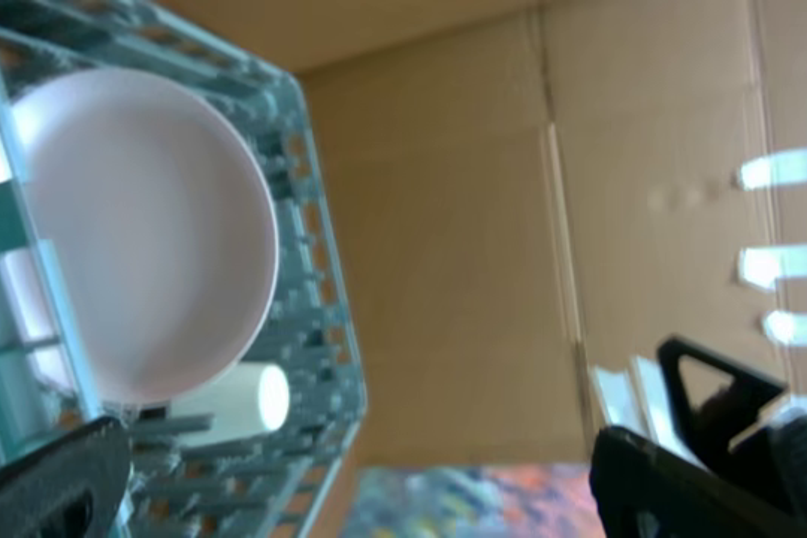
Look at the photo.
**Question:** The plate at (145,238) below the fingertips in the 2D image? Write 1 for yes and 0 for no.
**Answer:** 0

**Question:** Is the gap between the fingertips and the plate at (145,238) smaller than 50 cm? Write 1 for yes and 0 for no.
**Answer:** 1

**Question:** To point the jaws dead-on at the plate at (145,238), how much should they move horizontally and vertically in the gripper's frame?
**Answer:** 12.9 cm to the left; 3.7 cm down

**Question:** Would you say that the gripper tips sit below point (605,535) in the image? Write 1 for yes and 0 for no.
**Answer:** 0

